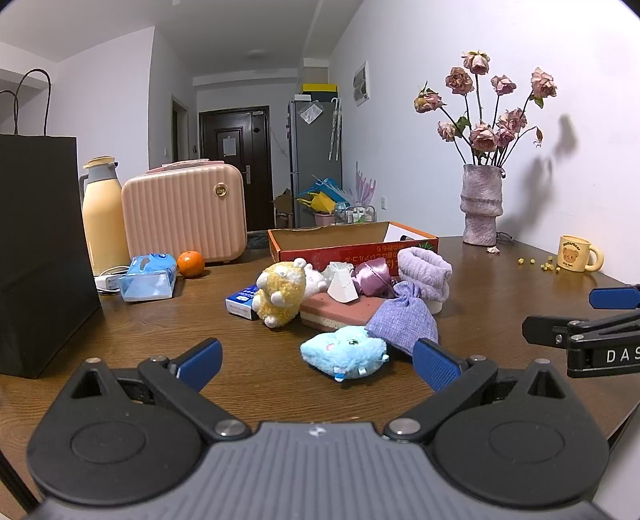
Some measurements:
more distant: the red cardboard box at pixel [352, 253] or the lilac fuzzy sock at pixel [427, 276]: red cardboard box
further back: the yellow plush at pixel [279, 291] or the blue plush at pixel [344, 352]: yellow plush
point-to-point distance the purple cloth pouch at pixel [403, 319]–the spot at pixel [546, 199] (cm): 78
